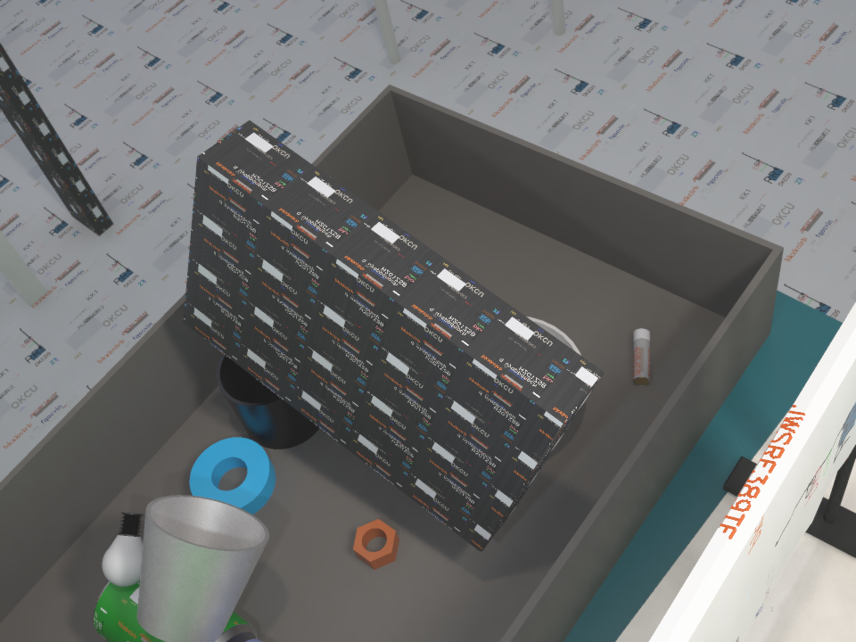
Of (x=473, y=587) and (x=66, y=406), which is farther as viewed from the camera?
(x=66, y=406)

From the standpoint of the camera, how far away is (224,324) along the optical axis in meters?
0.81

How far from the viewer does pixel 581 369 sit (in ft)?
2.21

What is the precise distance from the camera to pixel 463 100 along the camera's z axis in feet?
7.74

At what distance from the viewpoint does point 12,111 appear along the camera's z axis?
2.03 metres

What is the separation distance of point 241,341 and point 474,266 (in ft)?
0.95

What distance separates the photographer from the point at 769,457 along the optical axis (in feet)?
1.53

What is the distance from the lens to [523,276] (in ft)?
3.32

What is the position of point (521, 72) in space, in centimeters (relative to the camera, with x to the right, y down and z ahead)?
(20.6, -54.9, 237.9)

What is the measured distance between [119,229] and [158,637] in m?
1.69

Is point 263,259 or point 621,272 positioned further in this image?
point 621,272

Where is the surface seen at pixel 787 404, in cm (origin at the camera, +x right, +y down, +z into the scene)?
(29.9, 6.9, 89.3)

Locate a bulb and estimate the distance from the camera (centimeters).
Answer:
[125, 554], 79.4 centimeters

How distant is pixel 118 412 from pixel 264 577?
0.605ft

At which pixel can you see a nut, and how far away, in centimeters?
(368, 535), 87.5 centimeters

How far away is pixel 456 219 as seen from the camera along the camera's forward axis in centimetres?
106.5

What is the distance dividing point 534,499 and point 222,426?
0.958ft

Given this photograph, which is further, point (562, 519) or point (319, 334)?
point (562, 519)

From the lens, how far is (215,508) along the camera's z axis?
79.9cm
